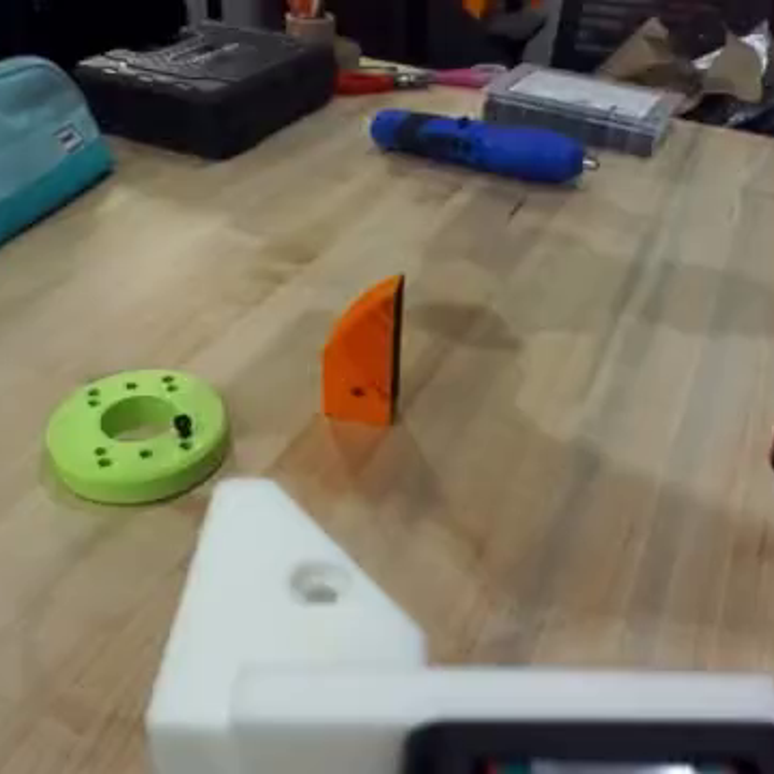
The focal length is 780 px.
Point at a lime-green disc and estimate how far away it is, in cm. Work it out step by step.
Position in the image: (138, 426)
Endpoints: (48, 436), (226, 436)
Span in pixels = 226 - 48 = 178 px
True span ~ 8.7 cm
Depth = focal length * true span / span in pixels = 780 * 8.7 / 178 = 38.1 cm
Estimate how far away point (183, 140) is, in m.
0.722
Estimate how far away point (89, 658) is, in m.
0.315
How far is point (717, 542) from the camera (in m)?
0.388
